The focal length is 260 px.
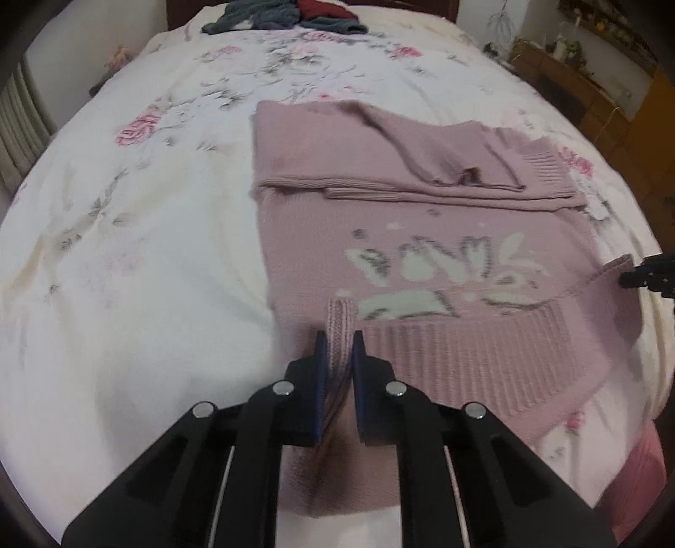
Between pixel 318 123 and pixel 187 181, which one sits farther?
pixel 318 123

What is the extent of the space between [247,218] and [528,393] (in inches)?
9.90

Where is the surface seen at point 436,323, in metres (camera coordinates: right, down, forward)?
(0.064, 0.031, 0.160)

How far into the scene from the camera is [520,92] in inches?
19.68

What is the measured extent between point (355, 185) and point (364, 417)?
0.198 metres

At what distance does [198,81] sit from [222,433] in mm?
579

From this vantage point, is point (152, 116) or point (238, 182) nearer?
point (238, 182)

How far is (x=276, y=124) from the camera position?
25.9 centimetres

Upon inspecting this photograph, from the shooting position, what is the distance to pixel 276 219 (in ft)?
0.646

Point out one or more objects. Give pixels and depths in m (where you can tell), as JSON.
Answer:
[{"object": "wooden cabinet", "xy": [591, 92]}, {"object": "small mauve knit sweater", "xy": [400, 219], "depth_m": 0.215}, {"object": "floral bed sheet", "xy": [148, 252], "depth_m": 0.169}]

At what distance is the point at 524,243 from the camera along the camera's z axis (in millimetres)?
221

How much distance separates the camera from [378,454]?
0.111 meters

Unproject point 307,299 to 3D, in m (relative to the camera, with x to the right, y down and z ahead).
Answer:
(-0.019, 0.014, 0.163)

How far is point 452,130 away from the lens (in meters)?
0.316

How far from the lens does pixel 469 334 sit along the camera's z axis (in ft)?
0.512

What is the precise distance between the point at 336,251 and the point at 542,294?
197mm

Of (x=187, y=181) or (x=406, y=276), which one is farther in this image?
(x=187, y=181)

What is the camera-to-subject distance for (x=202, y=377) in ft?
0.440
